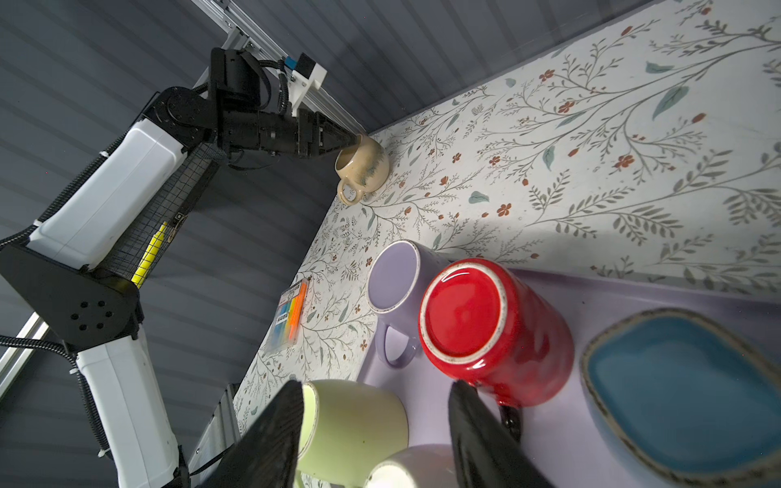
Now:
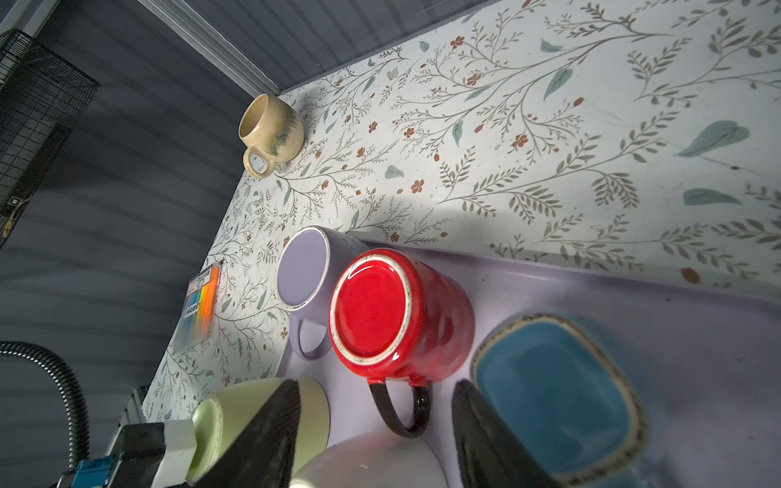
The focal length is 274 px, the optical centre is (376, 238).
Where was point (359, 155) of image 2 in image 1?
[442, 183]
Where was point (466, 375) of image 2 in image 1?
[564, 403]
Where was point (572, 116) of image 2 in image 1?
[690, 133]
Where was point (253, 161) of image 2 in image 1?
[344, 190]
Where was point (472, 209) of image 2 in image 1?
[568, 230]
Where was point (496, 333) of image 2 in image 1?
[609, 328]
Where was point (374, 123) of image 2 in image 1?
[457, 154]
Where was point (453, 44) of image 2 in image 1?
[542, 77]
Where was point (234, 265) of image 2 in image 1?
[320, 281]
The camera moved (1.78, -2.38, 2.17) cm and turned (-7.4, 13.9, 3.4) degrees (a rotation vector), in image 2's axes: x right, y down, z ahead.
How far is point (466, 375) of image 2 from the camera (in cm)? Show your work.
In image 1: (564, 403)
Lens distortion: small, but non-square pixels can throw off triangulation
Depth ≈ 21.2 cm
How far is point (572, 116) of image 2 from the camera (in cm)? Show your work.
In image 1: (690, 133)
Lens distortion: small, but non-square pixels can throw off triangulation
Depth ≈ 23.3 cm
